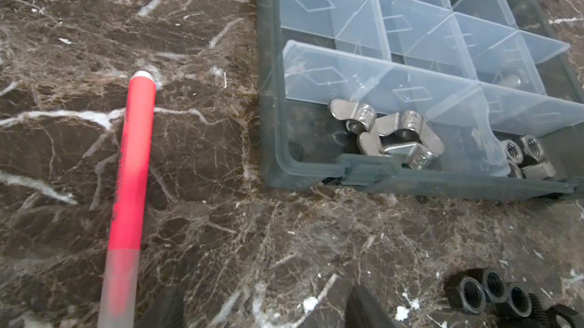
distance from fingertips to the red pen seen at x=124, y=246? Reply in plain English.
Approximately 9.1cm.
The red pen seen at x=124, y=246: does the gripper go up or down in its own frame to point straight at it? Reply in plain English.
Go down.
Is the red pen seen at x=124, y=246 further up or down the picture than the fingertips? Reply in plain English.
The red pen seen at x=124, y=246 is further up in the picture.
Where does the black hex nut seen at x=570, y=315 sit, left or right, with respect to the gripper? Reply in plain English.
Pretty sure it's right.
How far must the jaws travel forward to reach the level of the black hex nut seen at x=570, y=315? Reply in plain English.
About 7.4cm, forward only.
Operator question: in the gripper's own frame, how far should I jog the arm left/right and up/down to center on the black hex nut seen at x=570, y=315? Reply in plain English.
Move the gripper 21.4cm right and 11.8cm down.
